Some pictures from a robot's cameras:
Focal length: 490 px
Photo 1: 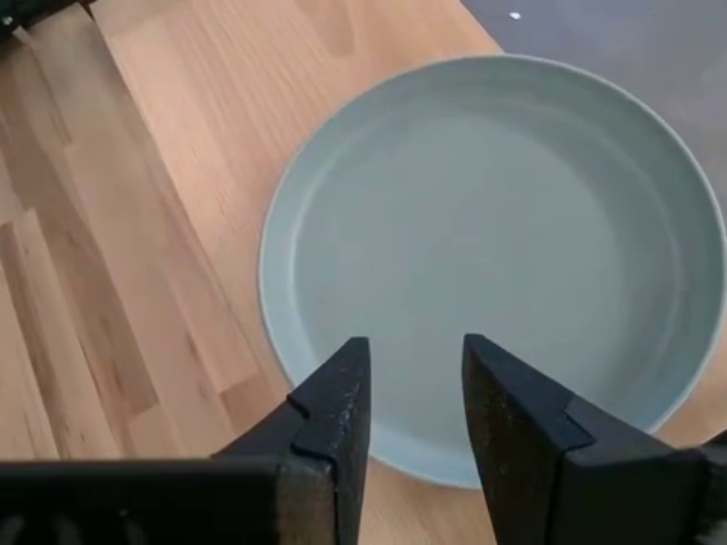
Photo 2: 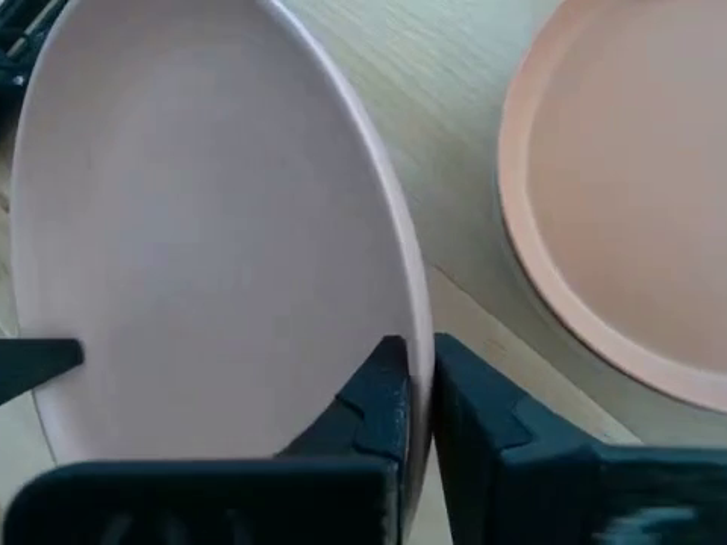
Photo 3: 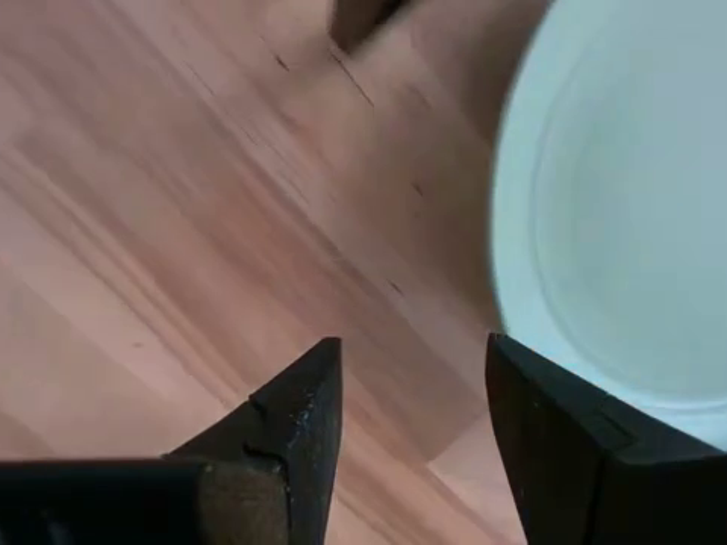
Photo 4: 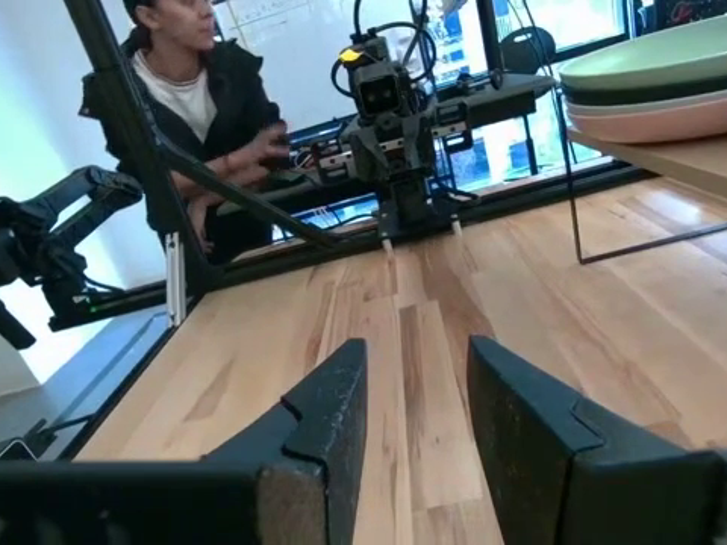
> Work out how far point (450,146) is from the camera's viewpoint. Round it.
About 57 cm.
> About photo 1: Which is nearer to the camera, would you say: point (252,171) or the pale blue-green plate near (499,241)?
The pale blue-green plate near (499,241).
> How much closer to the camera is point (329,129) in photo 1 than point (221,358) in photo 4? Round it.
33 cm.
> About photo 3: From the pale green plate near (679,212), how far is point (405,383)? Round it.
About 12 cm.
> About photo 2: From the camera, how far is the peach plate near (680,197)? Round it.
About 19 cm.
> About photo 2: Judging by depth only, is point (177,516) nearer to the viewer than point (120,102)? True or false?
True.
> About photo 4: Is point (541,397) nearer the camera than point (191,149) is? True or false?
True.
